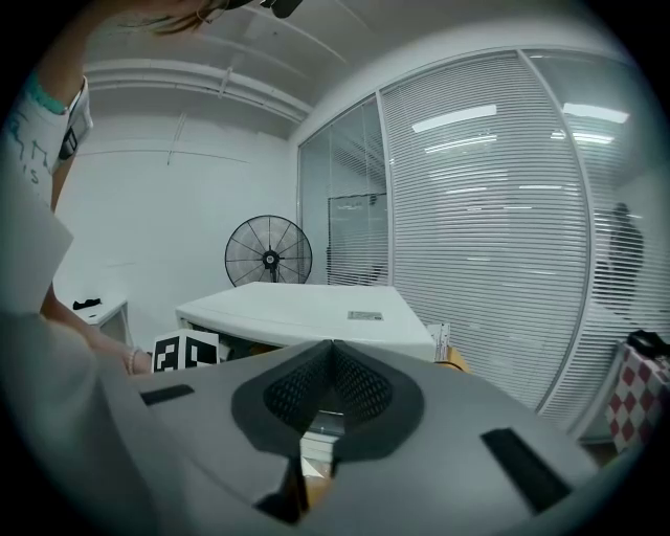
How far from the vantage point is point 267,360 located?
6.7 cm

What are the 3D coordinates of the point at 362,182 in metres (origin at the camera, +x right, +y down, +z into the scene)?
(0.194, -0.598, 1.087)

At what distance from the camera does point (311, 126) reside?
141.0 centimetres

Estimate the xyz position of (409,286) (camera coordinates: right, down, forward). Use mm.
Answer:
(431, 135, 876)

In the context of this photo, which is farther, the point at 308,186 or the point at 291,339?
the point at 308,186

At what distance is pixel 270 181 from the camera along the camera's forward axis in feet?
5.529

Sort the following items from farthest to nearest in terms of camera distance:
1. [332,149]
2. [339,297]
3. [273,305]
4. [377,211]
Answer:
[332,149] → [377,211] → [339,297] → [273,305]

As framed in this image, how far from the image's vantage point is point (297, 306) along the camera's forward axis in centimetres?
26.8

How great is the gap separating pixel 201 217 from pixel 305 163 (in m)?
1.216

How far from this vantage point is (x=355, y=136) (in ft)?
3.520

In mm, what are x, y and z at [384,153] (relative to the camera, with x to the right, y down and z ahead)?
(314, -718, 886)

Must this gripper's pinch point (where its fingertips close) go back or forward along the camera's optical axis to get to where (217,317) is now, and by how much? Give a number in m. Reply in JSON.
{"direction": "forward", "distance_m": 0.095}

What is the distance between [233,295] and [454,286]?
0.921m

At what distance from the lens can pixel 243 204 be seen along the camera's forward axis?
4.921 feet

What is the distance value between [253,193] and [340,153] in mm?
1040

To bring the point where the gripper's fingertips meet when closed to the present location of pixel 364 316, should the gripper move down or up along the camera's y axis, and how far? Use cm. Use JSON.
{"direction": "down", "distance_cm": 2.5}

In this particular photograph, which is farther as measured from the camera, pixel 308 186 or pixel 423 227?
pixel 308 186

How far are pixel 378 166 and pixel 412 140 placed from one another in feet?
0.943

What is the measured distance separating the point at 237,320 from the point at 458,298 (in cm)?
91.5

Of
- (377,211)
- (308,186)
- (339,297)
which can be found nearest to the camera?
(339,297)

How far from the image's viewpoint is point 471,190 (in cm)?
59.3

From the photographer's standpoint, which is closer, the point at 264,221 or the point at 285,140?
the point at 264,221

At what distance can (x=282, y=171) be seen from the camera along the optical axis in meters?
1.768

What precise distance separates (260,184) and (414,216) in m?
1.657

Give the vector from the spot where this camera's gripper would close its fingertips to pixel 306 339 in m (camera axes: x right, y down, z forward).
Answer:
(-0.029, 0.037, 0.068)

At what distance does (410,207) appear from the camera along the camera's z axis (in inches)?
32.80

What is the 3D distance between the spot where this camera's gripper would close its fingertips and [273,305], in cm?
19.6
